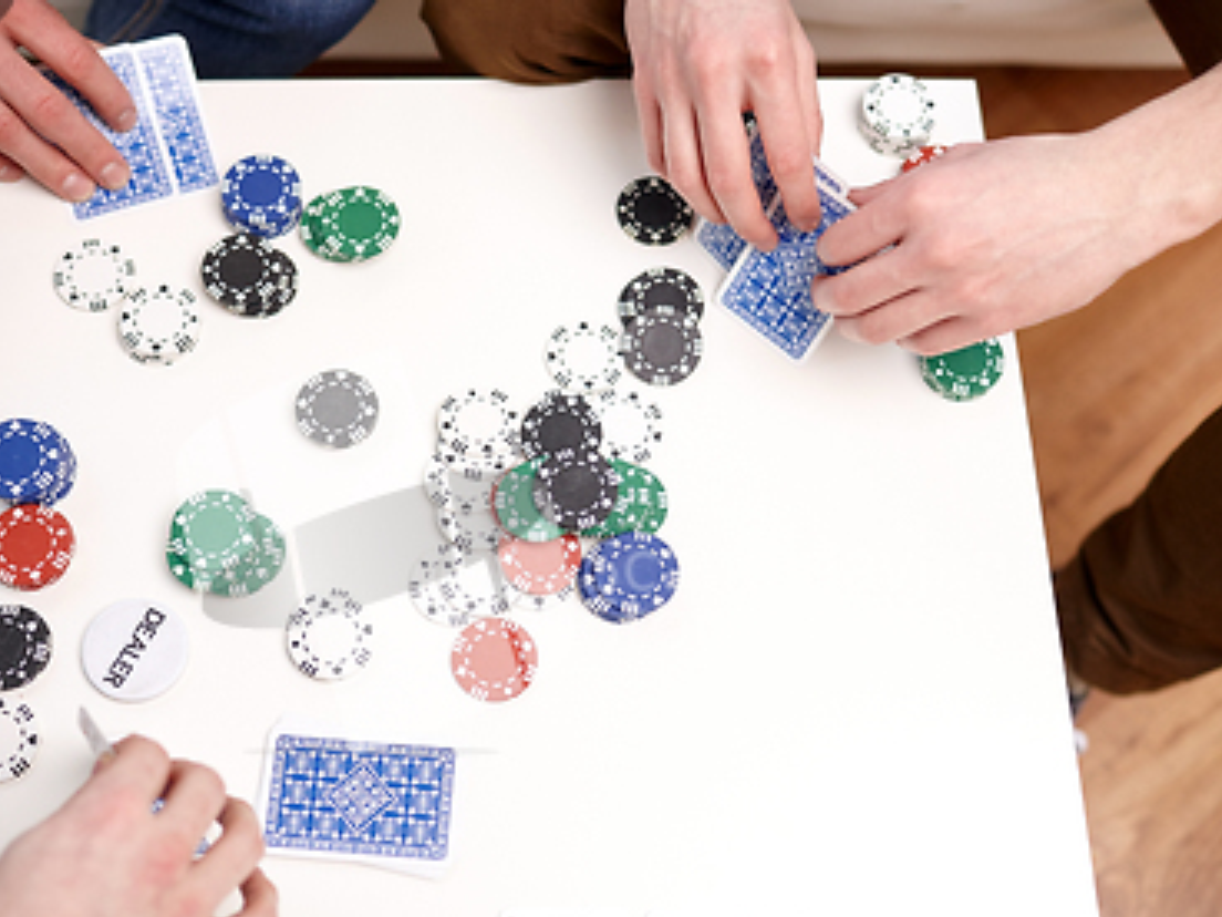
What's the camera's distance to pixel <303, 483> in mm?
745mm
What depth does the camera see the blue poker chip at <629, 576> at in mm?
728mm
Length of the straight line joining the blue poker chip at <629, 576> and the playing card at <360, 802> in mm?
154mm
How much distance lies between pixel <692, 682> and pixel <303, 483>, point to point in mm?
199mm
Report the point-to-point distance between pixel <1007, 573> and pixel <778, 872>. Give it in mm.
175mm
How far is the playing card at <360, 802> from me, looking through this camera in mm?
705mm
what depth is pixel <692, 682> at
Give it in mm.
731mm
